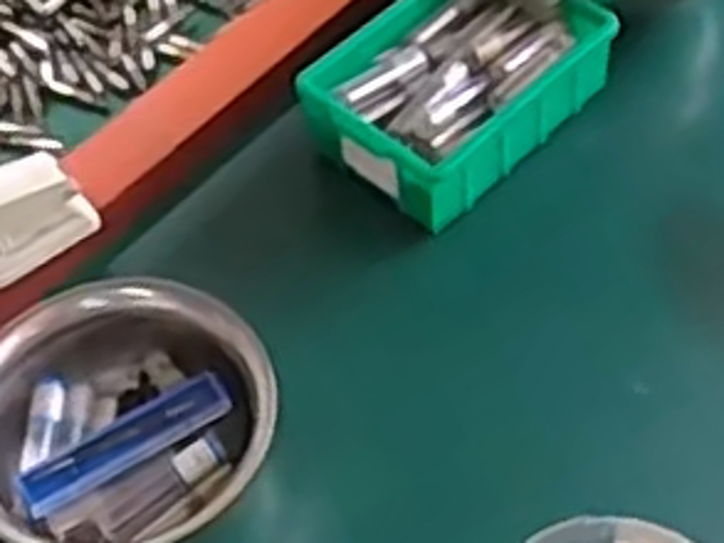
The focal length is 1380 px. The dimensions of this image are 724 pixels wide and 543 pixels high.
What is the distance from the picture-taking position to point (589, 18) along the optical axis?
0.694m

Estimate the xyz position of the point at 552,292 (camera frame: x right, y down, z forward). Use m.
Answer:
(0.092, 0.010, 0.667)

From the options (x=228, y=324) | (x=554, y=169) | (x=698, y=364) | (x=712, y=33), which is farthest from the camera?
(x=712, y=33)

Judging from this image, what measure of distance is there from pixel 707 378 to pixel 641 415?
0.118ft

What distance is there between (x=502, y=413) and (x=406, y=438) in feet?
0.152

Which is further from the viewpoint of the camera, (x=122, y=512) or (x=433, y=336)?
(x=433, y=336)

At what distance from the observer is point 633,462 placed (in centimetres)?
61.8

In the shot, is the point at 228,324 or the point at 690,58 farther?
the point at 690,58

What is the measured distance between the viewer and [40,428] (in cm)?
59.3

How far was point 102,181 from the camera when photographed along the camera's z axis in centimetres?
67.7

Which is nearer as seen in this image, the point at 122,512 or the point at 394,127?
the point at 122,512

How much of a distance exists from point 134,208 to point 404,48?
154 mm

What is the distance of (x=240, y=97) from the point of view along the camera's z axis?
70.3 centimetres

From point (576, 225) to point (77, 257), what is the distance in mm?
244

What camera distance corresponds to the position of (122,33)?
2.479 ft

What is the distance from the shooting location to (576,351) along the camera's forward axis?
0.651 metres

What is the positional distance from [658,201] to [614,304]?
0.077 meters

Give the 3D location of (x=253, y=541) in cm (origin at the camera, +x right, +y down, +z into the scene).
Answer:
(-4.6, 11.6, 60.0)

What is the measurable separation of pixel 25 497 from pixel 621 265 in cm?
30.0

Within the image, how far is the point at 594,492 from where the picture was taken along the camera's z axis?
2.011ft

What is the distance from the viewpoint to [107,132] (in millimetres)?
699

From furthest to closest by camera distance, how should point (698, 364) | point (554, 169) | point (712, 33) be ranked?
point (712, 33)
point (554, 169)
point (698, 364)

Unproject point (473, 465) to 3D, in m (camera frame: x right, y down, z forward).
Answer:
(0.051, 0.088, 0.627)
